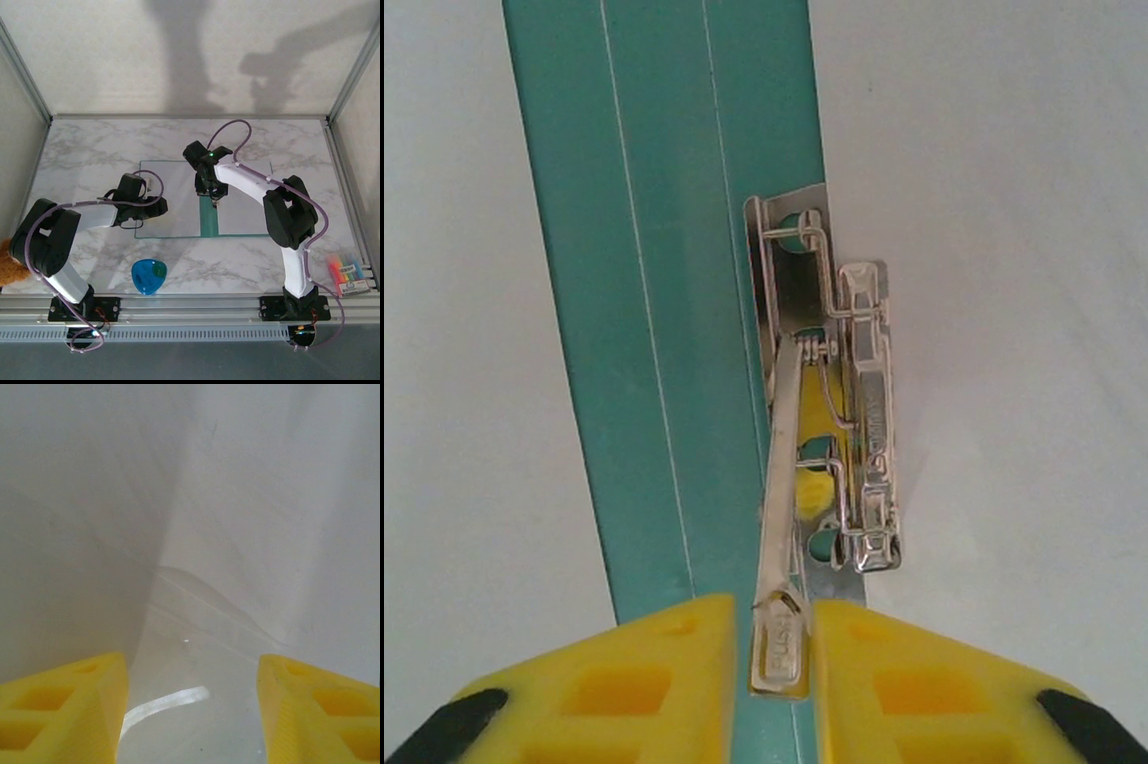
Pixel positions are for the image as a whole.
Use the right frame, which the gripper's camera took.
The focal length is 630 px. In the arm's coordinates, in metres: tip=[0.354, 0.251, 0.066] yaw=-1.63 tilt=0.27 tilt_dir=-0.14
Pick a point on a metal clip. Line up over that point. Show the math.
Metal clip: at (861, 415)
Where the gripper would land: (776, 628)
Error right in the image ≈ 0.019 m
Error up in the image ≈ 0.023 m
Image right, in the arm's axes = (cos(yaw), sin(yaw)) = (cos(-1.63), sin(-1.63)) = (-0.059, -0.998)
Image up, in the arm's axes = (-sin(yaw), cos(yaw)) = (0.998, -0.059)
Move = error right × image right + error up × image up = 0.019 × (-0.059, -0.998) + 0.023 × (0.998, -0.059) = (0.022, -0.020) m
New position = tip + move = (0.354, 0.251) + (0.022, -0.020) = (0.376, 0.231) m
Length of the move = √(0.022² + (-0.020)²) = 0.030 m
Lined up before the move (within 0.02 m)? 0.030 ≥ 0.02, so no
